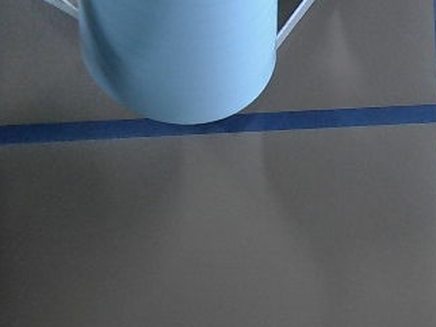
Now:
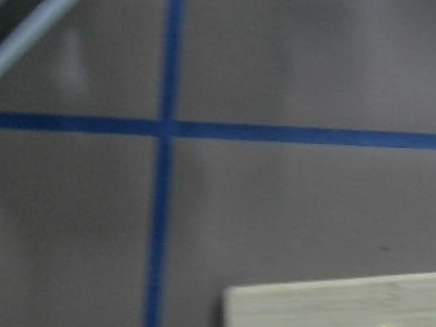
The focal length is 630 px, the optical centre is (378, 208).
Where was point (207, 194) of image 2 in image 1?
out of view
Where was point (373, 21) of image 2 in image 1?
out of view
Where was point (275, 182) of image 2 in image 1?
out of view
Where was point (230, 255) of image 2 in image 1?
out of view
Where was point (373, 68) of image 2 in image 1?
out of view
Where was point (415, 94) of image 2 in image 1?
out of view
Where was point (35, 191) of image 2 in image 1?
[318, 197]
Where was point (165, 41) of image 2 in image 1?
out of view
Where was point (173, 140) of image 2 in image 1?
out of view
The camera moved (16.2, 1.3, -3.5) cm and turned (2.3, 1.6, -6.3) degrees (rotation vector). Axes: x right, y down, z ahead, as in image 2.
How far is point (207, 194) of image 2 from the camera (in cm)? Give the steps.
Same point in image 1: out of view, so can't triangulate
Estimated depth ≈ 38.1 cm
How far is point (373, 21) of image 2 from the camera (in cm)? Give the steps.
Same point in image 1: out of view, so can't triangulate
Estimated depth ≈ 39.1 cm
